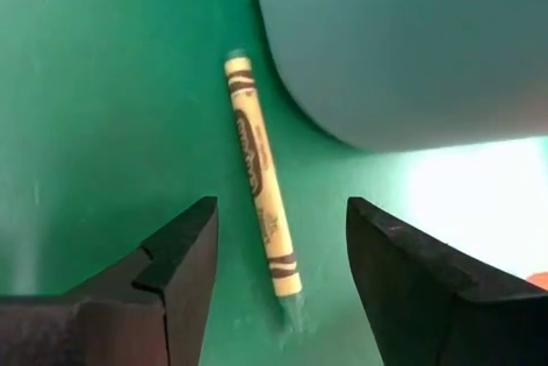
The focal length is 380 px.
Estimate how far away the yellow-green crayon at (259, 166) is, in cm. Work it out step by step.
Real size: about 8.1 cm
Edge pixels: (234, 53), (290, 299)
Size in pixels = sqrt((290 - 234)^2 + (299 - 53)^2) = 252 px
Depth = focal length * real size / size in pixels = 380 * 8.1 / 252 = 12.2 cm
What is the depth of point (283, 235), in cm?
11.7
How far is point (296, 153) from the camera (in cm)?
13.5
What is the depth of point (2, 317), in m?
0.033
